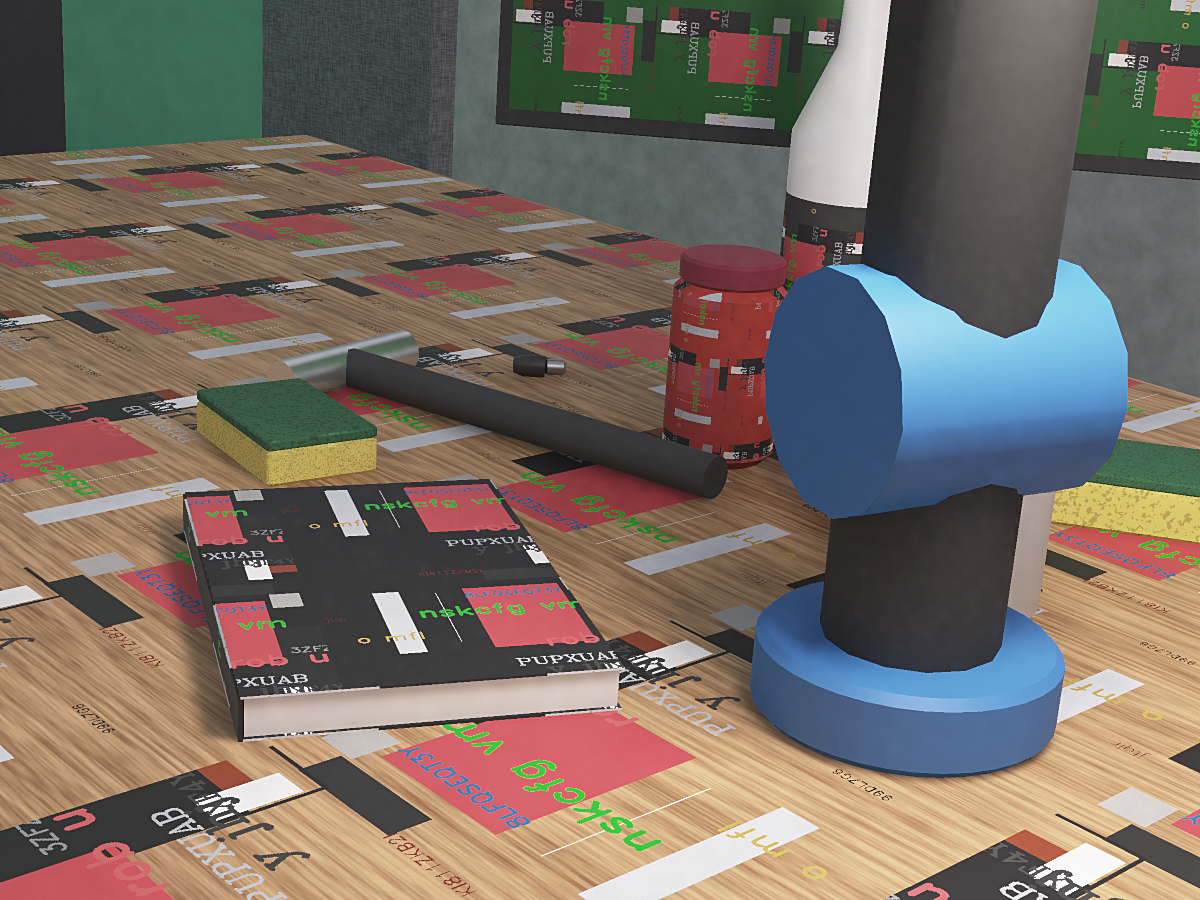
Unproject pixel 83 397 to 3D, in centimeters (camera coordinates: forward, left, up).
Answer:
(113.6, 31.5, 3.2)

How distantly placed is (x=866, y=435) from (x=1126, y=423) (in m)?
0.566

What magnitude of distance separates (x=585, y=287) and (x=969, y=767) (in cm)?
80.1

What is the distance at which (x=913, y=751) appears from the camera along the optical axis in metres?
0.735

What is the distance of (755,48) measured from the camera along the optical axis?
49.86 inches

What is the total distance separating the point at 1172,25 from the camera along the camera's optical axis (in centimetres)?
123.3

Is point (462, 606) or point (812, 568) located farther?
point (812, 568)

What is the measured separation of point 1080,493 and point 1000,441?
327 mm

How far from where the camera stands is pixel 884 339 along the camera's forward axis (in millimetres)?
694

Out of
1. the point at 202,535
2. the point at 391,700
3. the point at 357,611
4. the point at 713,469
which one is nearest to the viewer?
the point at 391,700

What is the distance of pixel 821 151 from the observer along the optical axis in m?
1.074

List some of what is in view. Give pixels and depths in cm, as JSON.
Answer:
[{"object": "book", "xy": [387, 610], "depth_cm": 81.6}, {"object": "sponge", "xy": [286, 431], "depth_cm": 101.6}]

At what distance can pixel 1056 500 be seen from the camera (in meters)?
1.024

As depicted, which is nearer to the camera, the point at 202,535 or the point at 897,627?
the point at 897,627

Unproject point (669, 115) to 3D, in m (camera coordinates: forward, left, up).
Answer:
(1.287, -0.048, 0.231)

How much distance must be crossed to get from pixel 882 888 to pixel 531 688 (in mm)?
176

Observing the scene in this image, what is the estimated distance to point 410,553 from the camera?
2.886 feet

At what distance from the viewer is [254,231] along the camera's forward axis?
1.598 metres
